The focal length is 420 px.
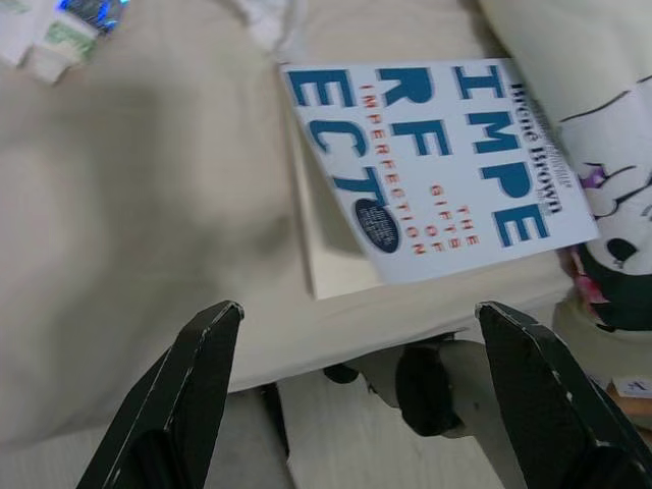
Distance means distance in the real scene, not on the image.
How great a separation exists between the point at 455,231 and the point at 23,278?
9.97 inches

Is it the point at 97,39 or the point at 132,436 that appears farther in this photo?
the point at 97,39

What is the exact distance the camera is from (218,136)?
250mm

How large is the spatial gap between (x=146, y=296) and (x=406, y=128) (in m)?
0.19

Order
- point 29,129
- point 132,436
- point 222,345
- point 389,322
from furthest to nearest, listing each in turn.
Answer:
point 389,322
point 29,129
point 222,345
point 132,436

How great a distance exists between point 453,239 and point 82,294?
22.5cm

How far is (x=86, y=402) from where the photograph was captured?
0.24 meters

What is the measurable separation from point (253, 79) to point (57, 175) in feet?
0.40

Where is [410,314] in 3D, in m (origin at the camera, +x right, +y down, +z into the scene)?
(0.059, 0.052, 0.303)

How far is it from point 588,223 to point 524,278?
2.49 inches

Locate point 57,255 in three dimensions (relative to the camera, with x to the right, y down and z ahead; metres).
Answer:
(-0.151, 0.007, 0.227)

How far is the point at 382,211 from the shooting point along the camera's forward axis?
0.831ft

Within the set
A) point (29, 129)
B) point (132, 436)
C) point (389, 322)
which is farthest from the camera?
point (389, 322)

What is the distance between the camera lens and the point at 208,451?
0.280ft

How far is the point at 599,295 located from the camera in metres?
0.37

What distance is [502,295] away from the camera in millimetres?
332

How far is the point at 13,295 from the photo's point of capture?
222mm

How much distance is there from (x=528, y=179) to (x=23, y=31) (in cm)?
31.6

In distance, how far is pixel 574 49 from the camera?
0.906 ft

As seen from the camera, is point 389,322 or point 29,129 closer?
point 29,129

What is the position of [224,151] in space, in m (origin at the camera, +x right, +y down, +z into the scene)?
(-0.064, -0.056, 0.251)

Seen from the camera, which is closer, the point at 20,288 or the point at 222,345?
the point at 222,345

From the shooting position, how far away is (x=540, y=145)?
29.9cm
